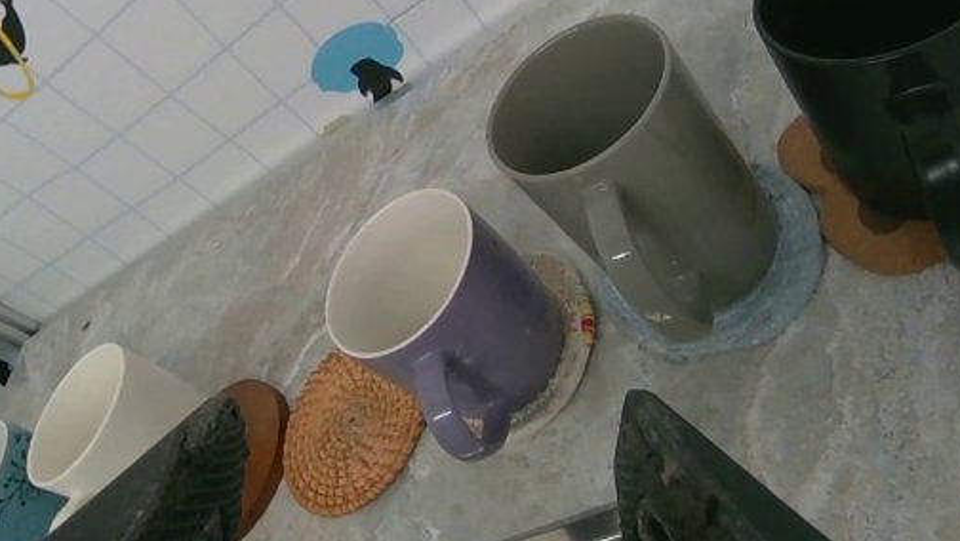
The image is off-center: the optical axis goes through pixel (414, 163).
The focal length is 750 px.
Query: What is the 3D position of the purple cup relative to the camera, given as x, y, z in cm with axes x right, y down, z forward?
Result: (2.6, 6.8, 31.4)
